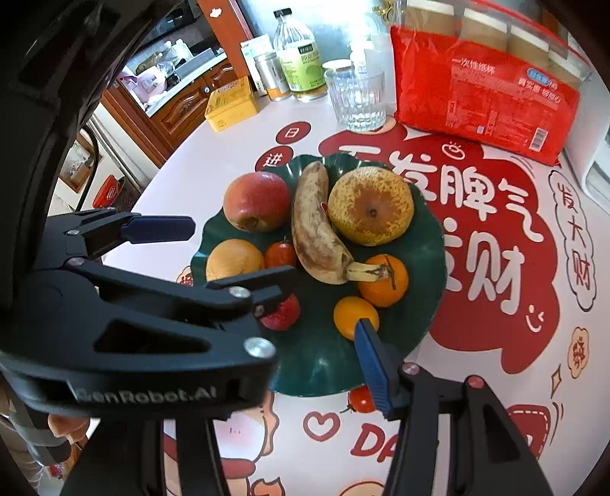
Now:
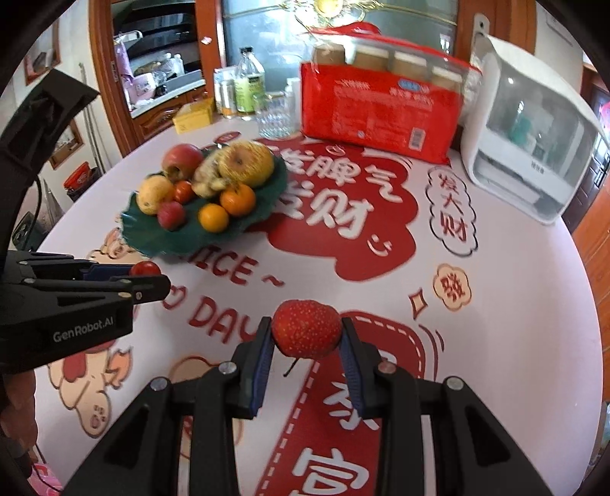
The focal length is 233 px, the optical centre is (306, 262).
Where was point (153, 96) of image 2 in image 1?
[165, 88]
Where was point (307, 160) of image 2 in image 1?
[428, 173]
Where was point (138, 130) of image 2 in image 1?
[160, 128]
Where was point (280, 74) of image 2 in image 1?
[329, 36]
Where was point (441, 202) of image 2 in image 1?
[570, 233]
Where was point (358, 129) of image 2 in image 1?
[478, 122]
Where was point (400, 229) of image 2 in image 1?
[548, 289]
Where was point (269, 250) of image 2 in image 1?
[434, 350]
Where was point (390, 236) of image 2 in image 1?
[542, 303]
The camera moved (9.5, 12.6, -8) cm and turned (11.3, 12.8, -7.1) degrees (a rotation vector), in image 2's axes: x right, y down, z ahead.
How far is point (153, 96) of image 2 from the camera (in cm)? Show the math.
In image 1: (165, 88)
Lens distortion: too large to triangulate
Depth by eye ~ 92.7 cm
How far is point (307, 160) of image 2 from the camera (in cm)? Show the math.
In image 1: (428, 173)
Lens distortion: too large to triangulate
Depth by eye ~ 35.0 cm
